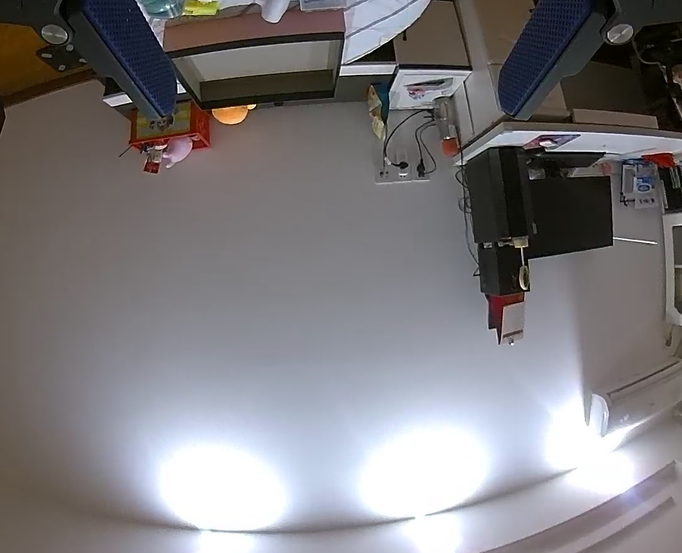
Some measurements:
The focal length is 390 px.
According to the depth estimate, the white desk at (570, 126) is 1.14 metres from the camera.
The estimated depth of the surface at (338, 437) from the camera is 1.75 metres.
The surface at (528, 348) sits 1.77 metres from the camera.
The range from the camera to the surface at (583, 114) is 1.14 metres.
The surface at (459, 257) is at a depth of 1.71 metres.
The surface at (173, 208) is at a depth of 1.63 metres.
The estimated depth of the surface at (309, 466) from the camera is 1.76 metres.
